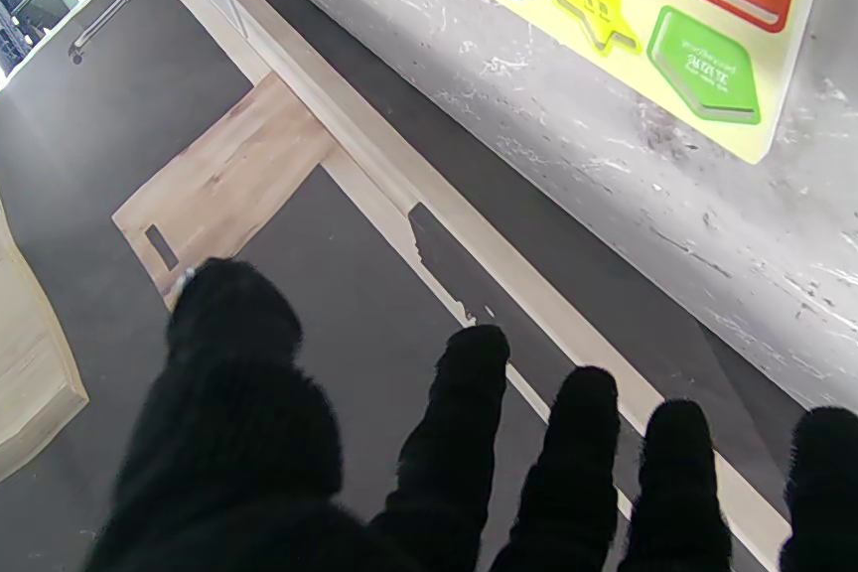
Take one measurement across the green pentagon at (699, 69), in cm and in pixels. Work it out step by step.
Real size: about 4.4 cm
Endpoints: (648, 42), (758, 101)
Size in pixels = sqrt((758 - 648)^2 + (101 - 42)^2) = 125 px
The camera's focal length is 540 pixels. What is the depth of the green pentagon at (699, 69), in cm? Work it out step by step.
Depth = focal length * real size / size in pixels = 540 * 4.4 / 125 = 19.0 cm
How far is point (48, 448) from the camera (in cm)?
57.4
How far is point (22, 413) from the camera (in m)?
0.586
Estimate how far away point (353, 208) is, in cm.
58.0
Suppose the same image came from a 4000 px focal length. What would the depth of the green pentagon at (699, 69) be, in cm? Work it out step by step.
Depth = focal length * real size / size in pixels = 4000 * 4.4 / 125 = 140.8 cm
